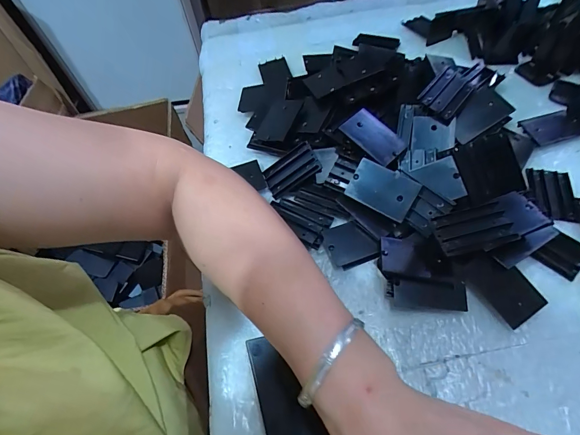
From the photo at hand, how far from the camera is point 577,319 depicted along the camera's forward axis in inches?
10.46

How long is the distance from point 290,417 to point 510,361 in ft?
0.537

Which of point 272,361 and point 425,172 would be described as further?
point 425,172

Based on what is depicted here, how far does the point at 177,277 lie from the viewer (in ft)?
2.519

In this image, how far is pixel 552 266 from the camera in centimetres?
28.5

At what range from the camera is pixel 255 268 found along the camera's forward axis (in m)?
0.210

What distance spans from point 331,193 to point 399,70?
0.491ft

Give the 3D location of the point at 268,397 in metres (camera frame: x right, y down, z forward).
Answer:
(-0.014, 0.122, 0.239)

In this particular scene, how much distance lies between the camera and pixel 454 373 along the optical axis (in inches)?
10.00

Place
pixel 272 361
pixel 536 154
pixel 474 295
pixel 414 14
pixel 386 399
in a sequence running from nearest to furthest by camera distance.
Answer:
pixel 386 399 < pixel 272 361 < pixel 474 295 < pixel 536 154 < pixel 414 14

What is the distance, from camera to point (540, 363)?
0.824 feet

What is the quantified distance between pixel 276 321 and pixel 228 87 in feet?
1.053

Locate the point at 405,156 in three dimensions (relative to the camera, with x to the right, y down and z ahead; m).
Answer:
(0.103, -0.054, 0.313)

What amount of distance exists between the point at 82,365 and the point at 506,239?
293 millimetres

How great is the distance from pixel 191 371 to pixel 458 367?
0.909 feet

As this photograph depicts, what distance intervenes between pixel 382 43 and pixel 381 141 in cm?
17.1

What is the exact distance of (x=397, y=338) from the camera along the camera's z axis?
27.0cm

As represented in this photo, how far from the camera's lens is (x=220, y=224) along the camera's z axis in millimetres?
221

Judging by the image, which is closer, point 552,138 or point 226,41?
point 552,138

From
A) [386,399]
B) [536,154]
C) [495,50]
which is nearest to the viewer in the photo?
[386,399]

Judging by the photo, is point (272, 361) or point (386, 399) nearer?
point (386, 399)

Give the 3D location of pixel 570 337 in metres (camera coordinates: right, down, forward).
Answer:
(0.206, 0.088, 0.258)

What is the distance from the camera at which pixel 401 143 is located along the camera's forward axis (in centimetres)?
31.2
